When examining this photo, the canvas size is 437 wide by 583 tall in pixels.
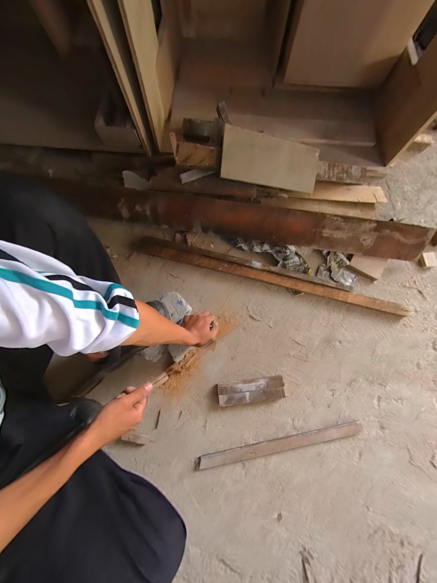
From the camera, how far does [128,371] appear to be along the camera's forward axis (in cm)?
64.8

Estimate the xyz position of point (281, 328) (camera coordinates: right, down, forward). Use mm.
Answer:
(215, 125, 691)

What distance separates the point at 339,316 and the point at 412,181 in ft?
2.334

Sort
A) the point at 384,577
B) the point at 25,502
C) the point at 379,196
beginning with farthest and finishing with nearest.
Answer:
the point at 379,196
the point at 384,577
the point at 25,502

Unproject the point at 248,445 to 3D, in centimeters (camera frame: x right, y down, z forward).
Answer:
(9.0, 45.4, 59.4)

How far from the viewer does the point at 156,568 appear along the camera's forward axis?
323 mm

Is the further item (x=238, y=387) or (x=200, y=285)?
(x=200, y=285)

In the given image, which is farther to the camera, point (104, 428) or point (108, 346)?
point (104, 428)

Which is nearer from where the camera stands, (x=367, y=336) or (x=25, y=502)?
(x=25, y=502)

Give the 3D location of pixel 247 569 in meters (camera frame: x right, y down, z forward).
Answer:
(0.076, 0.730, 0.528)

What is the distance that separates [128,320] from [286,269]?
0.588m

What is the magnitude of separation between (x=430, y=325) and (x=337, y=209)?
0.521m

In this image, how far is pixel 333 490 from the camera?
57.0cm

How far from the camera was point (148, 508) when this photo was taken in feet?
1.200

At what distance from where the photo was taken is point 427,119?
65.9 centimetres

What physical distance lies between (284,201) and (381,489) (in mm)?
953

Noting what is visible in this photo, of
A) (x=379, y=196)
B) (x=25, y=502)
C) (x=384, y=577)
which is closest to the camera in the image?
(x=25, y=502)

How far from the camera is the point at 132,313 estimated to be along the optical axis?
28.8cm

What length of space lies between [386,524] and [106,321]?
35.49 inches

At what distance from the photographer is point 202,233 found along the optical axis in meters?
0.754

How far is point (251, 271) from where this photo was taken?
715 mm

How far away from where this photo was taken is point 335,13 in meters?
0.706

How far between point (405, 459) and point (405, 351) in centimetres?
31.3
